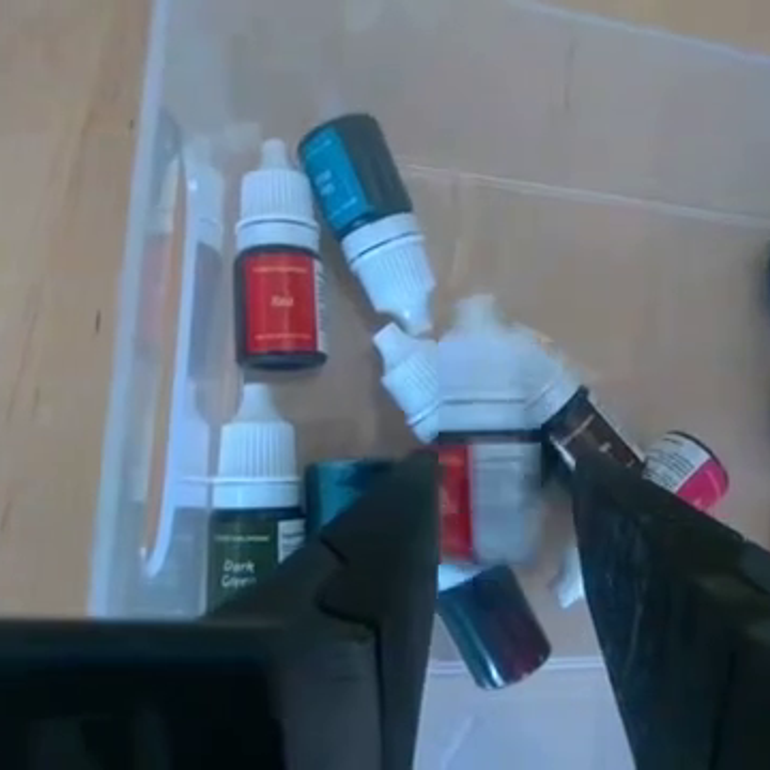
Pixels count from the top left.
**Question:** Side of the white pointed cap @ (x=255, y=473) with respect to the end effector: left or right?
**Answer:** left

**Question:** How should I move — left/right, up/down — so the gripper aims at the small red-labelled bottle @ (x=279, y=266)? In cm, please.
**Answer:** left by 4 cm, then up by 3 cm

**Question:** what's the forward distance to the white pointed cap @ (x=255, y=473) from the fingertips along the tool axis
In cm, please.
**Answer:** 2 cm

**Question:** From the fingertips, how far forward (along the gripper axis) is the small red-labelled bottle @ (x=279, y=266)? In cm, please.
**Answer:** 4 cm

